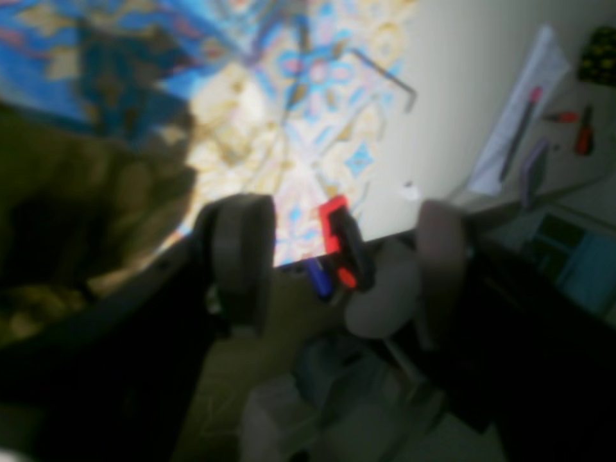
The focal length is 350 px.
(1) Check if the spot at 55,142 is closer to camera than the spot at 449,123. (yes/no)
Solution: yes
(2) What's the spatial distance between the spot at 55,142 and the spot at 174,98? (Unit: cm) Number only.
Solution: 5.7
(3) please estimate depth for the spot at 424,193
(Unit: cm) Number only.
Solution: 40.7
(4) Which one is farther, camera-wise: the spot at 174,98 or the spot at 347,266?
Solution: spot at 347,266
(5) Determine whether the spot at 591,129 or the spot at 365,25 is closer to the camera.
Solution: spot at 365,25
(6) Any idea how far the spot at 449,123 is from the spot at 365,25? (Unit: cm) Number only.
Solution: 17.5
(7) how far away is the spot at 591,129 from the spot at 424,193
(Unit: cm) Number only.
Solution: 57.6
